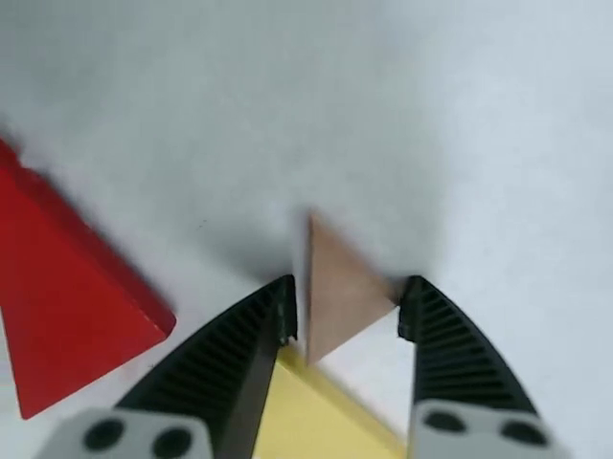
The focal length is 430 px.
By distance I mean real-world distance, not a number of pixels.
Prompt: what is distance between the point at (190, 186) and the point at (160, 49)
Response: 3.2cm

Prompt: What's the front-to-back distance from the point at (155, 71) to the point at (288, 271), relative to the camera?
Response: 2.7cm

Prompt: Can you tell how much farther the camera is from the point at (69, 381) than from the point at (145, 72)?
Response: 3.7cm

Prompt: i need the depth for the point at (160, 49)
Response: 9.2cm

